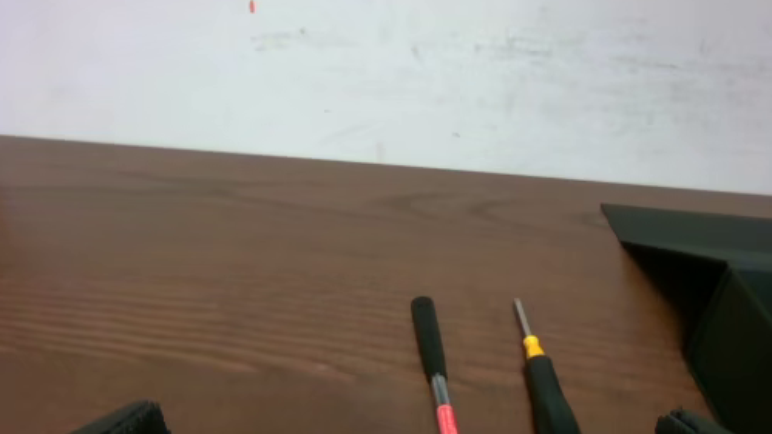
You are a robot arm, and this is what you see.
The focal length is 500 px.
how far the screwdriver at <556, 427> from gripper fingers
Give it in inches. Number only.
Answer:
8.3
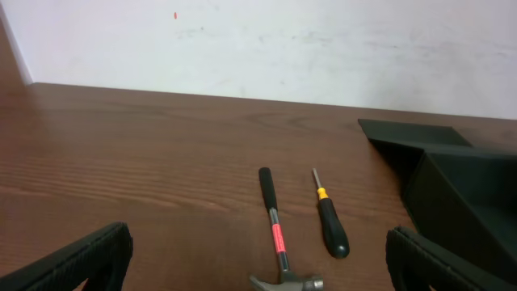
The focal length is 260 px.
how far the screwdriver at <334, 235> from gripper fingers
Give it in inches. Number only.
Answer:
8.3
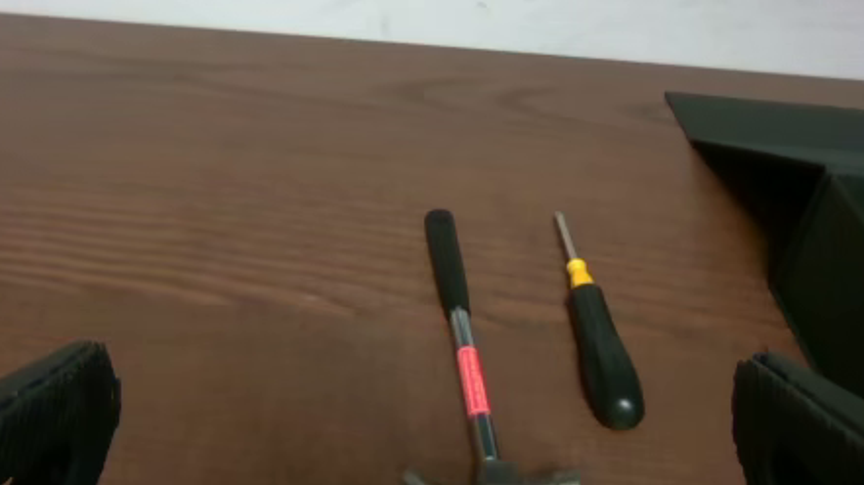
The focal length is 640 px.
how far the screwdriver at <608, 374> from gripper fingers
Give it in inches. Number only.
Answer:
8.3
